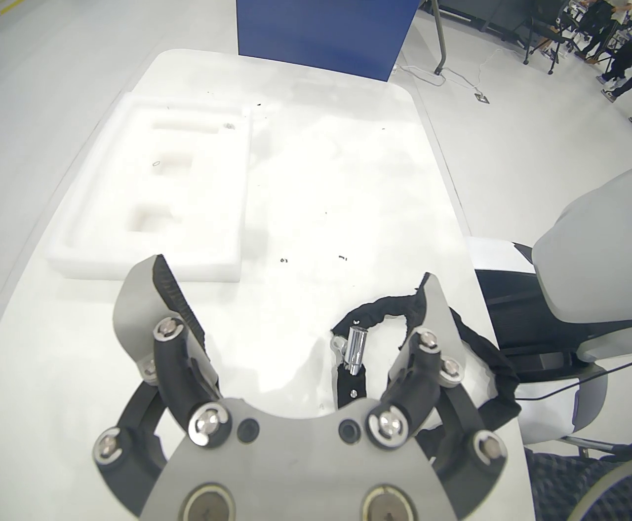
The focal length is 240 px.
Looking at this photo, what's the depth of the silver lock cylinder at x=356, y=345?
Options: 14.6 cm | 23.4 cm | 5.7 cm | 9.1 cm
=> 23.4 cm
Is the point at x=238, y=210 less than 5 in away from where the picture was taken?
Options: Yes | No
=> No
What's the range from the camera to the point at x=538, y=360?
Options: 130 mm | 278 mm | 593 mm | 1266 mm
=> 593 mm
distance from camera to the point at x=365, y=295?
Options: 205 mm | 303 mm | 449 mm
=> 303 mm
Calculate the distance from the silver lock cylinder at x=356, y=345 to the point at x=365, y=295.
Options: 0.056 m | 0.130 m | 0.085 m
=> 0.085 m
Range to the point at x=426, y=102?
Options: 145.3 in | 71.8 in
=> 71.8 in
